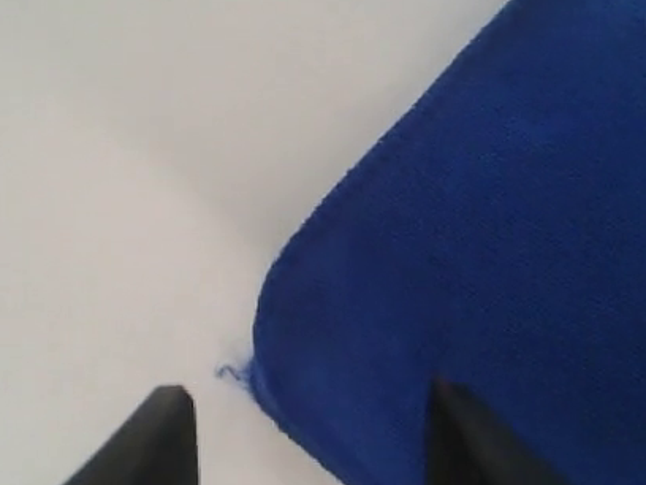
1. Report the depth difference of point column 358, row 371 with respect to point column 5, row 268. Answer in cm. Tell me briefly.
Just about -4.3cm.
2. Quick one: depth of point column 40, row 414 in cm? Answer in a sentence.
It's 23.5cm away.
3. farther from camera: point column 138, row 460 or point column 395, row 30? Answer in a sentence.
My answer is point column 395, row 30.
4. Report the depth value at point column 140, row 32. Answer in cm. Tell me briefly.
About 25.4cm.
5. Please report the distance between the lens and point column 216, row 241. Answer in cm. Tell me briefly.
Close to 23.3cm.
